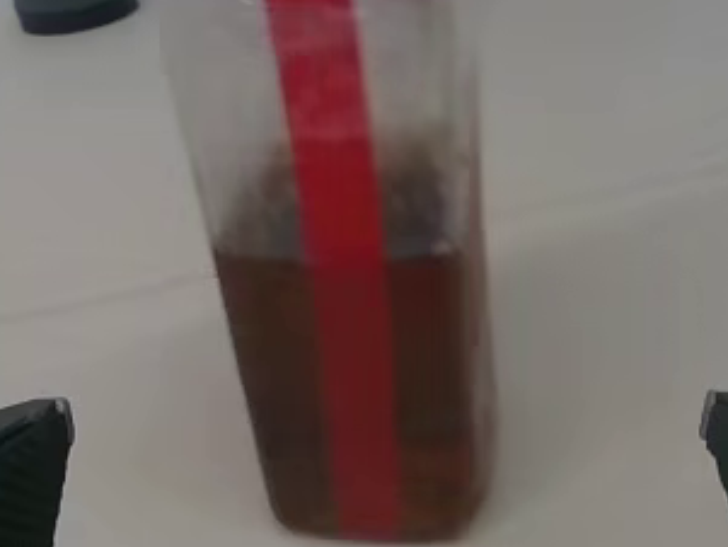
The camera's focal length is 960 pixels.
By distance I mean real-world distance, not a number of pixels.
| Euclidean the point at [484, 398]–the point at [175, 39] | 9.1 cm. |
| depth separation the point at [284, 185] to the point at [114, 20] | 35.7 cm. |
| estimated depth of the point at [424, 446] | 16.9 cm. |
